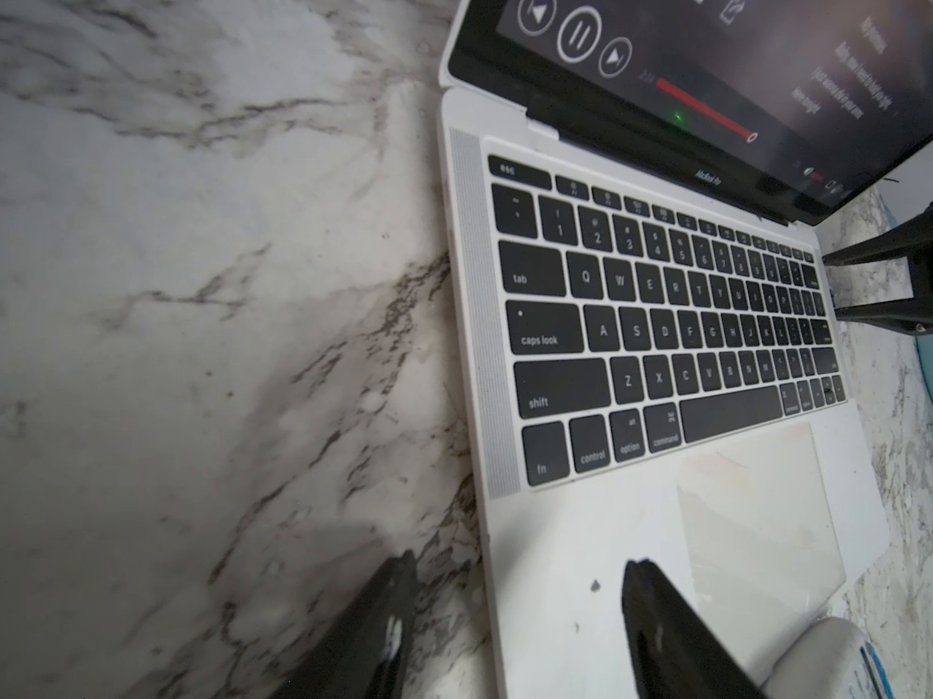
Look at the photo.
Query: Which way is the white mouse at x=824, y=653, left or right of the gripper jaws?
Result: It's right for the white mouse at x=824, y=653.
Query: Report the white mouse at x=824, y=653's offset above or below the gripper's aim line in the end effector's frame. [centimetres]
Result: Go 9.5 centimetres down.
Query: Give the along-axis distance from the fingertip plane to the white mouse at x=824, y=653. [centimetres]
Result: I'd say 3.4 centimetres.
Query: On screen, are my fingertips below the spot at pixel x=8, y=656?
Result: No.
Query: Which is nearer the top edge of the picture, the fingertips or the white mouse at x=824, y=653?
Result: The fingertips are nearer the top of the picture than the white mouse at x=824, y=653.
